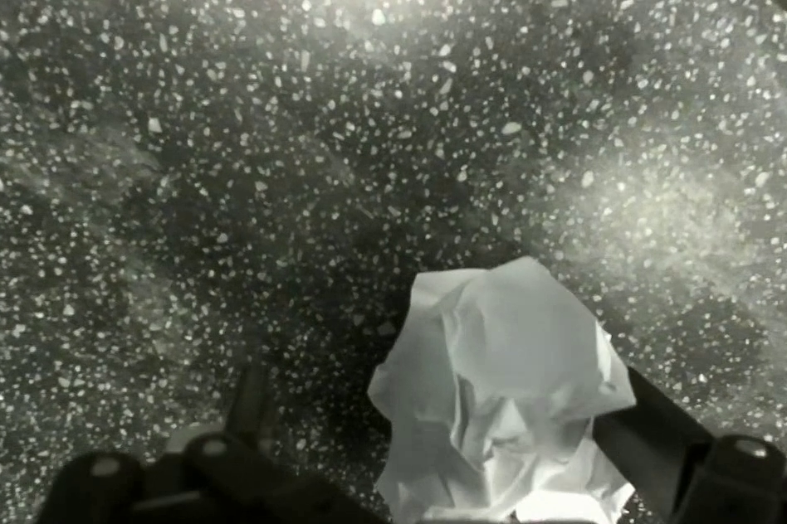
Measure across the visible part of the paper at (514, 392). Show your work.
Actual span: about 7.2 cm
Edge pixels: (368, 391), (632, 394)
Span in the image = sqrt((632 - 368)^2 + (394 - 391)^2) = 264 px
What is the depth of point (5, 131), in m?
0.18
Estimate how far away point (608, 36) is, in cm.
16.2
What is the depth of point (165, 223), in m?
0.18
